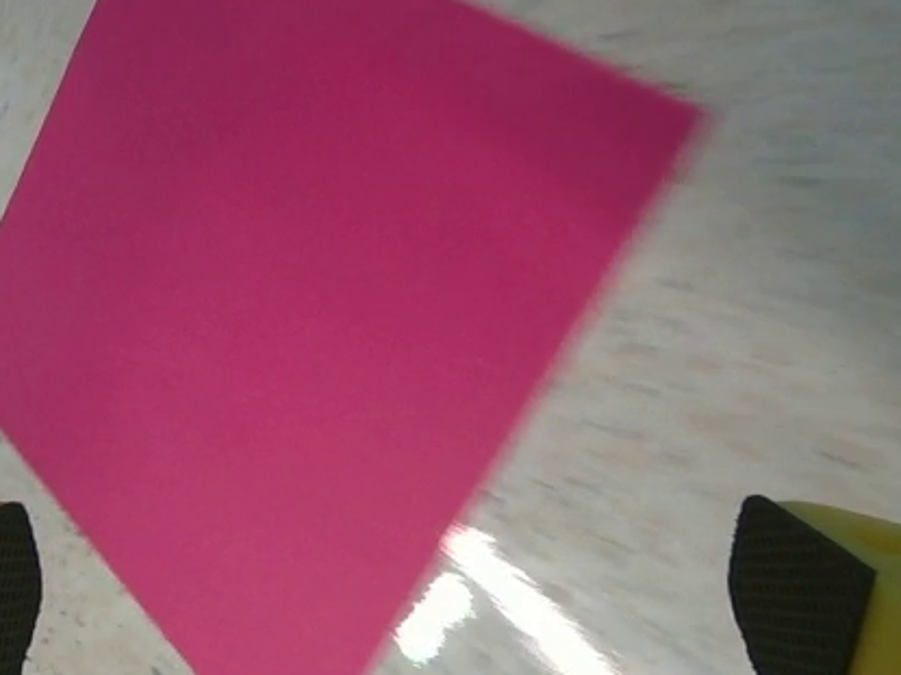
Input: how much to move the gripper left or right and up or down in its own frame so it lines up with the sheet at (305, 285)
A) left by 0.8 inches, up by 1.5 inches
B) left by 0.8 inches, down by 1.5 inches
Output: B
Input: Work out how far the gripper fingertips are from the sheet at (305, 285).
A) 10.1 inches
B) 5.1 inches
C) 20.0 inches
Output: B
